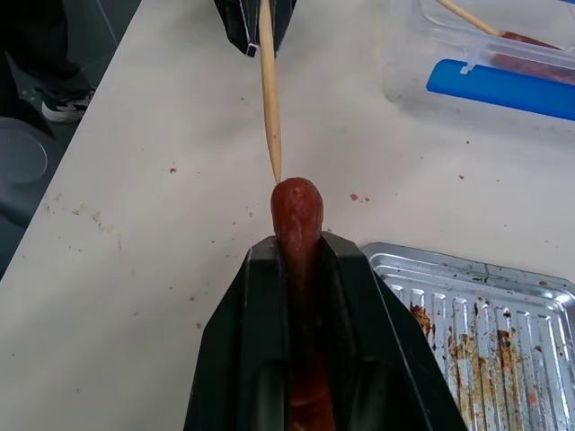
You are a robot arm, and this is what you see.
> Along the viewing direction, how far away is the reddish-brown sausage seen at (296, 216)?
0.09 m
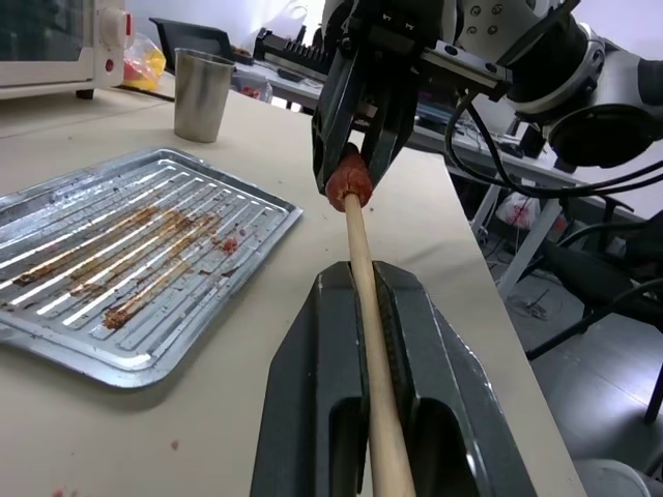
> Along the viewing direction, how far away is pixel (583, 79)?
0.27 m
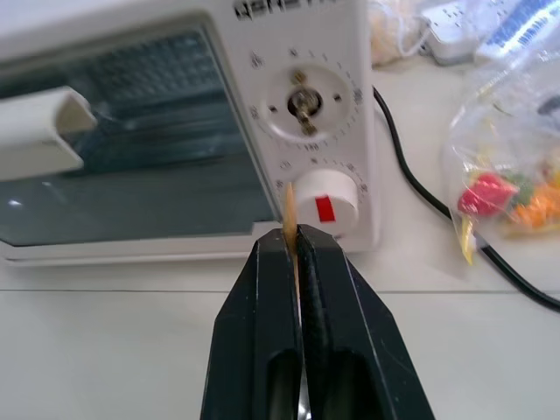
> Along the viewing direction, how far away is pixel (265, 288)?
0.07 m
